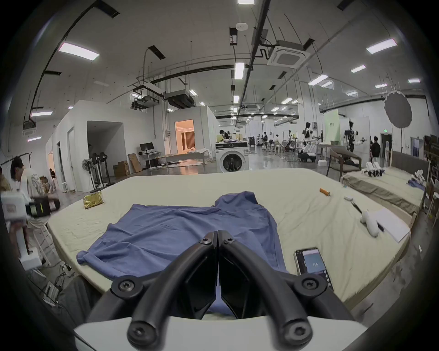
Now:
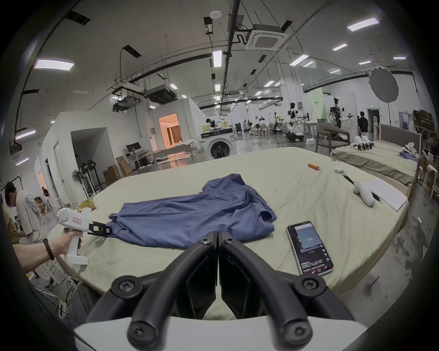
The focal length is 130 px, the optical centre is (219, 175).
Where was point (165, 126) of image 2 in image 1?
[180, 130]
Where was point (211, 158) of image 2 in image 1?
[223, 170]
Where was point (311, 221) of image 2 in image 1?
[318, 247]
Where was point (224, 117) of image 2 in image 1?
[239, 129]
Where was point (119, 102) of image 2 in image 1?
[138, 100]
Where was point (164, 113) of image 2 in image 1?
[181, 118]
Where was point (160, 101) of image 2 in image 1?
[178, 105]
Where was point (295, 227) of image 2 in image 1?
[303, 252]
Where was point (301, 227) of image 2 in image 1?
[308, 253]
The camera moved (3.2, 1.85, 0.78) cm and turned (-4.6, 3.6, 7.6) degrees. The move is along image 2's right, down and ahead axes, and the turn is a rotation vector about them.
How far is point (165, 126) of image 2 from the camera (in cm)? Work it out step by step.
Same point in image 1: (180, 130)
Lens distortion: too large to triangulate
Depth ≈ 698.0 cm
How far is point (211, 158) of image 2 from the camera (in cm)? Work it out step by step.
Same point in image 1: (223, 170)
Lens distortion: small
With the camera's turn undone = (223, 170) rotated by (4.6, -3.6, -7.6) degrees = (213, 160)
Disparity in x = 213 − 211 = 2 px, too small to triangulate
Depth ≈ 239.4 cm
